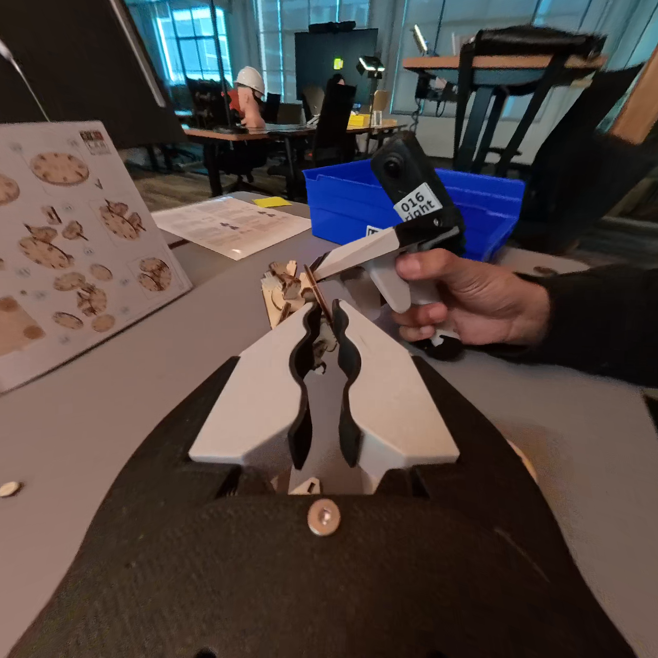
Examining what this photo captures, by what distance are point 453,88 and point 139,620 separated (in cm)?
205.6

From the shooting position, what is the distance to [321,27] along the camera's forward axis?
465.3 cm

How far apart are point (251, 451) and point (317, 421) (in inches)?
5.88

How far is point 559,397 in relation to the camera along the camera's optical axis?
0.233 meters

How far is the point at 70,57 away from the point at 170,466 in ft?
1.269

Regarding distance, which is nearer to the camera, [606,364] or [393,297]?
[393,297]

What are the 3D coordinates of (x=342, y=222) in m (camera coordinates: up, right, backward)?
(0.168, 0.022, -0.438)

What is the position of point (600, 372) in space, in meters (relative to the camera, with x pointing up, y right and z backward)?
(-0.039, 0.246, -0.250)

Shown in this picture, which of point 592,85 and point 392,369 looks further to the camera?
point 592,85

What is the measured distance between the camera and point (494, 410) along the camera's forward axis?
0.222m

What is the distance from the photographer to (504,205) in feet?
1.489

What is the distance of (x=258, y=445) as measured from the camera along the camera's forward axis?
0.066 m

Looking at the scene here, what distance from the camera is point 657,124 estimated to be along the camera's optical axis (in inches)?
120.87

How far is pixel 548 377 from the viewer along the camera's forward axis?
252 mm

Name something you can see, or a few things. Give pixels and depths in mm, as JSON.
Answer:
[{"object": "blue bin", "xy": [341, 203], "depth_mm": 417}, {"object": "small disc", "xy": [9, 488], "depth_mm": 162}, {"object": "thin round disc", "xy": [317, 292], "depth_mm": 158}, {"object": "open instruction booklet", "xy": [71, 242], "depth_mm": 241}, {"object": "grey table", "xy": [142, 356], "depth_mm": 253}, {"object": "paper sheet", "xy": [231, 224], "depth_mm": 522}]

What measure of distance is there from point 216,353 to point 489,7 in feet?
24.072

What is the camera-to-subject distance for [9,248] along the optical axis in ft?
0.693

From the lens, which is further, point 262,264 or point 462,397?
point 262,264
